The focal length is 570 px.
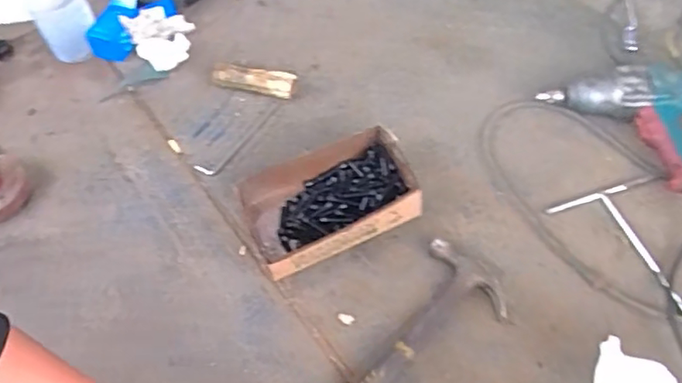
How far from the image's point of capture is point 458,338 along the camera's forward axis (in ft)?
2.409

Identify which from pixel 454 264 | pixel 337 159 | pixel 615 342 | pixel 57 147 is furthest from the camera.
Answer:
pixel 57 147

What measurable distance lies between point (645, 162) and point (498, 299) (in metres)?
0.336

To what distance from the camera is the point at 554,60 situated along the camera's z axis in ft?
3.306

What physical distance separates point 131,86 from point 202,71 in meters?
0.124

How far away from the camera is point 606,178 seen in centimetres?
85.8

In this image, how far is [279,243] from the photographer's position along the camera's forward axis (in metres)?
0.820

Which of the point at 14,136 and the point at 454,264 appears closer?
the point at 454,264

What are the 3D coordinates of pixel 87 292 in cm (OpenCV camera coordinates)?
(-34.9, 13.8, 80.3)

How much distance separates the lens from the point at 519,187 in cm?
86.0

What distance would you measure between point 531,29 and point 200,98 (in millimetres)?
620

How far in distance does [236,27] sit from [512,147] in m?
0.600

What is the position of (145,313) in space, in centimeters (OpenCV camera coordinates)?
(-25.9, 16.2, 77.4)

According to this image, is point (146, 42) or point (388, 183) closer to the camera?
point (388, 183)

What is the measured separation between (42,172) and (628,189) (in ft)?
2.966

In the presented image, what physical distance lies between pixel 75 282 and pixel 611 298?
729 mm

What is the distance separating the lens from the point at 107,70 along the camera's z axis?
40.73 inches

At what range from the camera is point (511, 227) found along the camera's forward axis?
2.726 ft

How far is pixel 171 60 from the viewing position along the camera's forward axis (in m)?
1.048

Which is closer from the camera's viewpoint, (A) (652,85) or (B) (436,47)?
(A) (652,85)

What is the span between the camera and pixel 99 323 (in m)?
0.766

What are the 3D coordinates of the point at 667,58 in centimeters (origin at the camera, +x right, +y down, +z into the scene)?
(57.8, -23.6, 99.2)

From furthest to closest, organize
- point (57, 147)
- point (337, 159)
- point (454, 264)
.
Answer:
1. point (57, 147)
2. point (337, 159)
3. point (454, 264)
